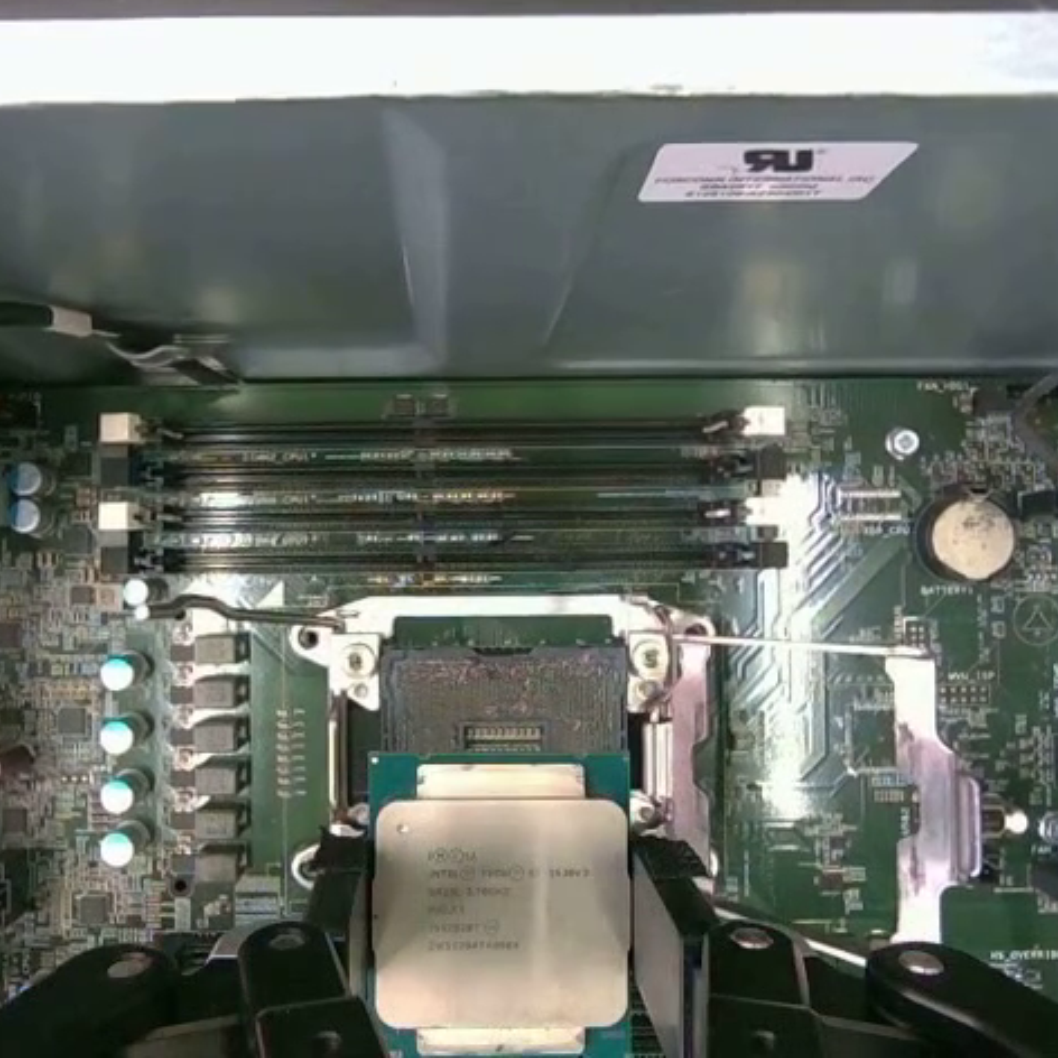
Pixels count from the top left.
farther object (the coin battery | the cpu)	the coin battery
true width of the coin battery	2.3 cm
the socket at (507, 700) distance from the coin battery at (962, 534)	11.7 cm
